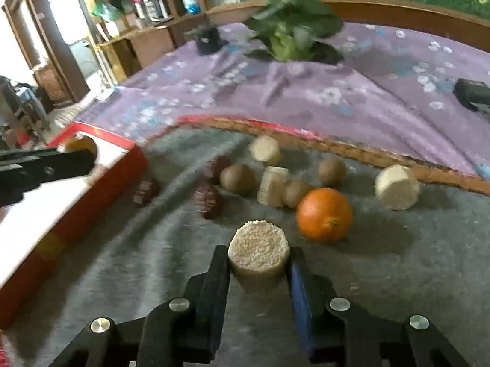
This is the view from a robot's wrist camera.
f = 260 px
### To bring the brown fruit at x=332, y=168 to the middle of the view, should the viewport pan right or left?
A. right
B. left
A

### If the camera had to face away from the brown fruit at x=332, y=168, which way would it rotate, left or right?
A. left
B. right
A

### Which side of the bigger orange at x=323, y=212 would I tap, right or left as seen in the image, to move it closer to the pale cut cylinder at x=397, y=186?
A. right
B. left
B

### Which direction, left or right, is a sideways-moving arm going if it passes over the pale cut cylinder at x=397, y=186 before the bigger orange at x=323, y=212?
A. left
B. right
A

